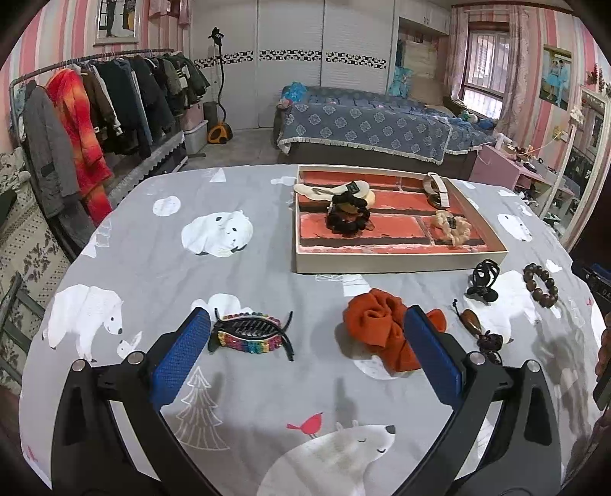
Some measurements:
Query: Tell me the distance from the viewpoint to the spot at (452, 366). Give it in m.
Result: Approximately 0.061 m.
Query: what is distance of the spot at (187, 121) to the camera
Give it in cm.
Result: It's about 221.6 cm away.
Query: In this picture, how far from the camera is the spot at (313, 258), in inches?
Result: Maybe 10.3 in.
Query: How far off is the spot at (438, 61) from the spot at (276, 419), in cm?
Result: Around 435.8 cm.
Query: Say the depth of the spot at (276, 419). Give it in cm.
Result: I'd estimate 15.5 cm.
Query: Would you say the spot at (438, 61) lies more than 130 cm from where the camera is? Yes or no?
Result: yes
